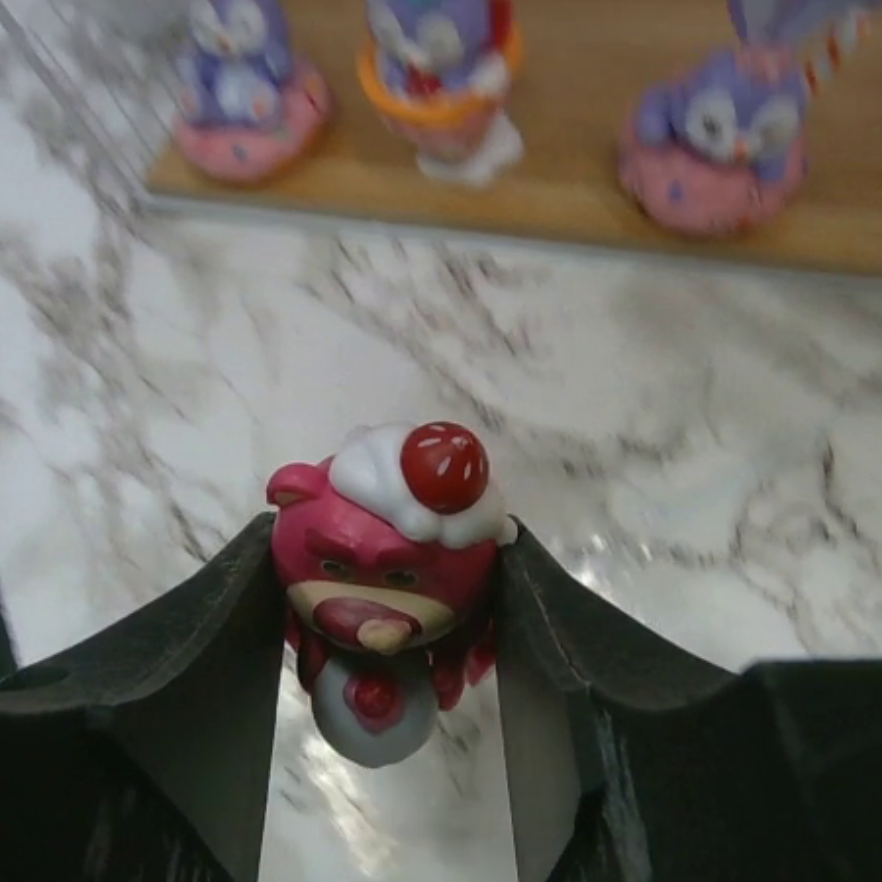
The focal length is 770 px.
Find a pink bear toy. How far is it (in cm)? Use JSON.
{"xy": [392, 528], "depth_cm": 11.5}
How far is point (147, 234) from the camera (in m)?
0.317
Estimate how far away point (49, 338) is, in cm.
30.4
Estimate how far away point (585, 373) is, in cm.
24.7
